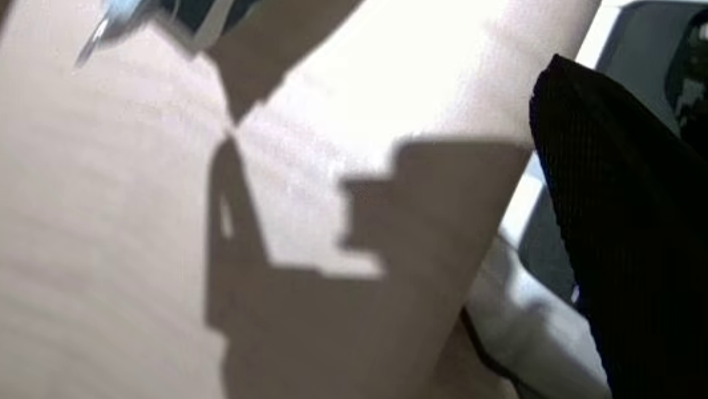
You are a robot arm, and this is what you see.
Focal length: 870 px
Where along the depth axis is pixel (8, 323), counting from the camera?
13.3 in
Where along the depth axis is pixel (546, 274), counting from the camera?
33.1 in
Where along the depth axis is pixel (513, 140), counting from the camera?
12.9 in
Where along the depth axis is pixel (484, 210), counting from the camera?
13.1 in
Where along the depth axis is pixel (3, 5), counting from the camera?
13.0 in
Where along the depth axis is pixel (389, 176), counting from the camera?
12.9 in
